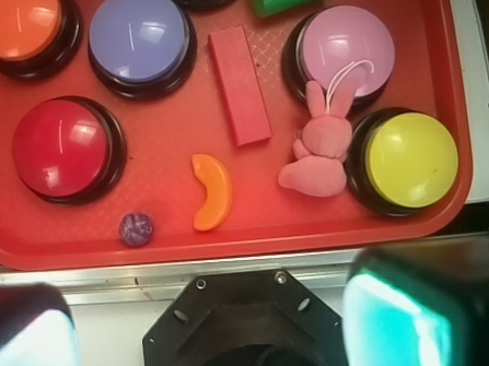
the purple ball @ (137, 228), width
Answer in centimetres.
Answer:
about 2.5 cm
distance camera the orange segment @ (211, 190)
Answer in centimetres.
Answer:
about 28.6 cm
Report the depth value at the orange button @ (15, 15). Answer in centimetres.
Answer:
about 26.4 cm
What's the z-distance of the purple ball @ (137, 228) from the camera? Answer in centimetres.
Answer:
about 27.2 cm
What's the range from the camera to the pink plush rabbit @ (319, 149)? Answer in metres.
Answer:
about 0.263 m
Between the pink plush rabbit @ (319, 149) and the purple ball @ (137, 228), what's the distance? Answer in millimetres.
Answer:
about 148 mm
